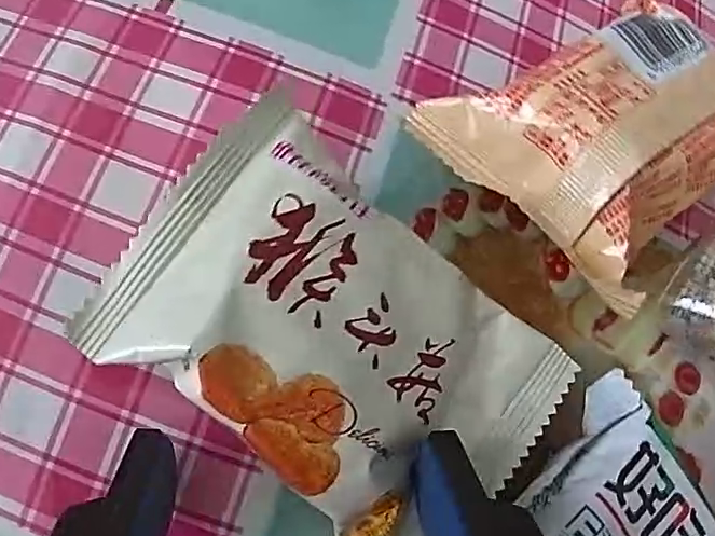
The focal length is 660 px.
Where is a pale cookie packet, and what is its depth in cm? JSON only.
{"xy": [296, 310], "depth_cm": 11.8}
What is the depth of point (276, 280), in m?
0.119
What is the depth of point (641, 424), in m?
0.120
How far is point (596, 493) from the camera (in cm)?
11.3
